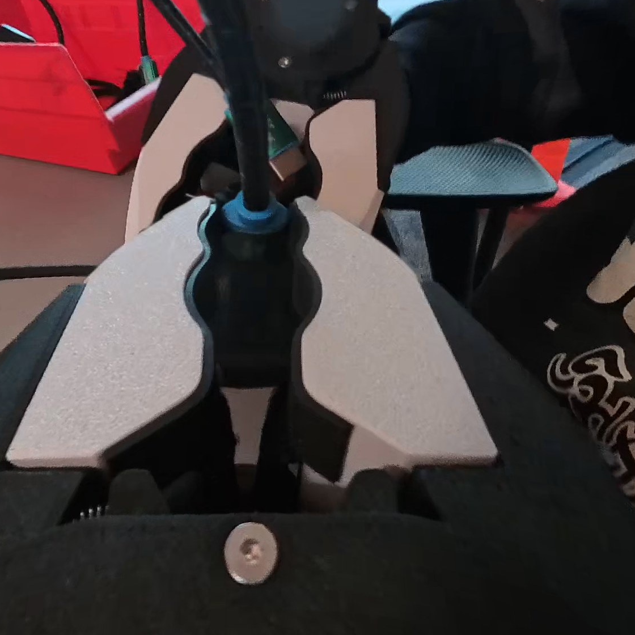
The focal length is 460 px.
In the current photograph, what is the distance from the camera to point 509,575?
0.056m

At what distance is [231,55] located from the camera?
0.074 meters

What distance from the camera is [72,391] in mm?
70

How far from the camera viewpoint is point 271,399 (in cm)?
20.2

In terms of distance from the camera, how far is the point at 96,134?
294 millimetres

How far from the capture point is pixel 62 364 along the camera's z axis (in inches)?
2.88

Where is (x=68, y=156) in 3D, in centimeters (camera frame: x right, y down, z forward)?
(-20.1, -12.9, 32.4)

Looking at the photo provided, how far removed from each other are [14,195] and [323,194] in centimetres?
28.1

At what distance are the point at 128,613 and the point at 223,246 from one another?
0.277 ft

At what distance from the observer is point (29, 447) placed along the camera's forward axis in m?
0.063

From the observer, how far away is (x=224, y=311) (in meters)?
0.111

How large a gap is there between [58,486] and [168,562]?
2.0cm

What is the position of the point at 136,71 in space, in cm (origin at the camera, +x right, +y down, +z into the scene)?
(-18.7, -25.2, 40.8)

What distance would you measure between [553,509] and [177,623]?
46 millimetres

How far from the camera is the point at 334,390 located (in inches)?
2.98

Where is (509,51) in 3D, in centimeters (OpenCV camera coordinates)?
(12.5, -17.9, 29.7)
